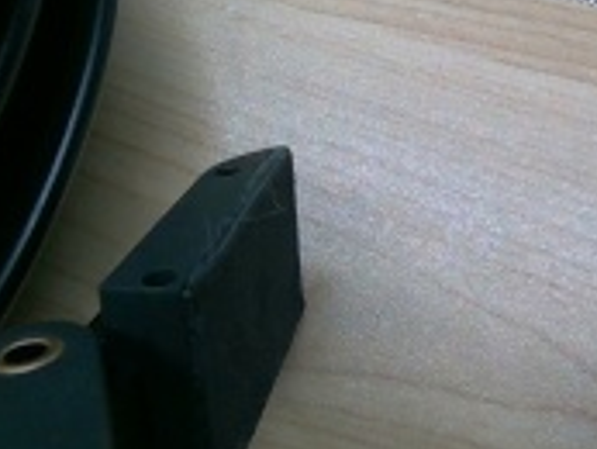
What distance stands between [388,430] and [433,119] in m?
0.049

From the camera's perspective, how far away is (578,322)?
10.1 cm

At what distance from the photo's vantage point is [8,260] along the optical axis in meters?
0.094

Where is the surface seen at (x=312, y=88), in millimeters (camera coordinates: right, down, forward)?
(3, -23, 126)

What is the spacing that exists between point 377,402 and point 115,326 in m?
0.044

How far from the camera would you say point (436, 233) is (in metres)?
0.111

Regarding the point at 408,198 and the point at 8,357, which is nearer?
the point at 8,357

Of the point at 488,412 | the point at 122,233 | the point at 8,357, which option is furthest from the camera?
the point at 122,233

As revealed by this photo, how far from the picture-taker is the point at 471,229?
110mm

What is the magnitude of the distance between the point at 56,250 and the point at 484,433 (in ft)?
0.224

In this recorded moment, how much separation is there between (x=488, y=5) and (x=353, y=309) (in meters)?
0.060

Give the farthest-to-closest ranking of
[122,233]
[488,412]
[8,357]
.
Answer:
[122,233] → [488,412] → [8,357]

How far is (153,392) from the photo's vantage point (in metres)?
0.071

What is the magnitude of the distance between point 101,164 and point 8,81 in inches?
1.17

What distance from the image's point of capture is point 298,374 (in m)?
0.106

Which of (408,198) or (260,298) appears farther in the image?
(408,198)

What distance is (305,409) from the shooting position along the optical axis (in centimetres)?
10.4

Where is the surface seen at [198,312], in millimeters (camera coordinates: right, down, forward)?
(-8, 7, 68)

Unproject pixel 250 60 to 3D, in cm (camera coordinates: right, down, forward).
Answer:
(-0.8, -2.8, 13.1)

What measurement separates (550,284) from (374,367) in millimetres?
28

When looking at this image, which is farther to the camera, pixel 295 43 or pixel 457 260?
pixel 295 43

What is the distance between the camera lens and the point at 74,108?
0.327 feet

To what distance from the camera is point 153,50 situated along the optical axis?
136mm
